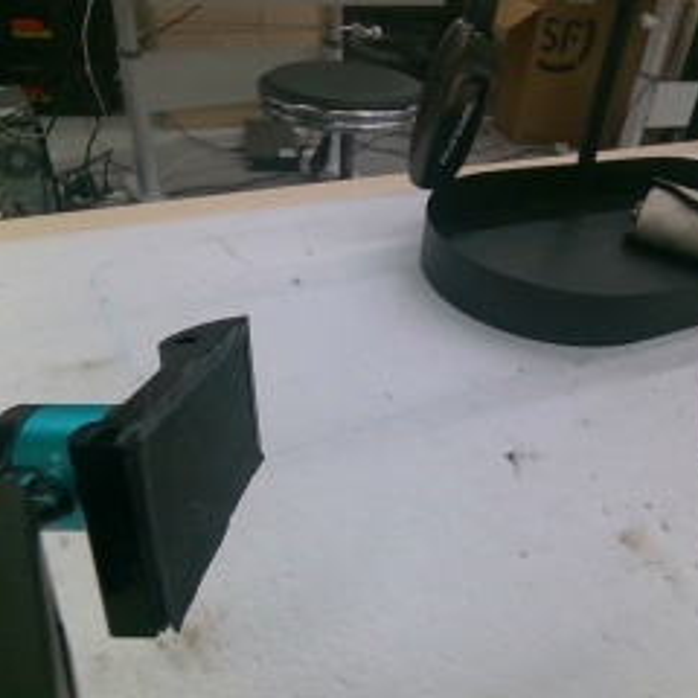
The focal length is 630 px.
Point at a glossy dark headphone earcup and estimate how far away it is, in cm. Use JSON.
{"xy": [460, 85], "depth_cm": 33.7}
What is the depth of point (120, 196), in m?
1.79
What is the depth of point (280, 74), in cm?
114.7
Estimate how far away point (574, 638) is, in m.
0.18
